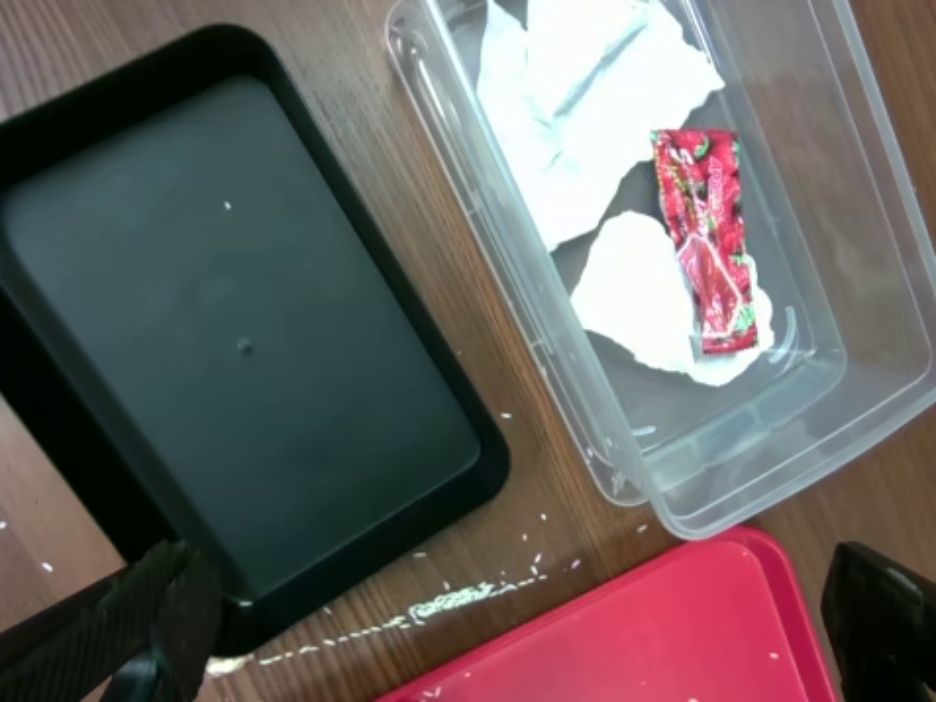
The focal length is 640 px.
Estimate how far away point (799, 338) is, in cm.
41.4
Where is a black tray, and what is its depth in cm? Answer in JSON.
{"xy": [138, 242], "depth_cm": 32.9}
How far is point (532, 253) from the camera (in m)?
0.318
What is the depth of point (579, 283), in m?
0.368
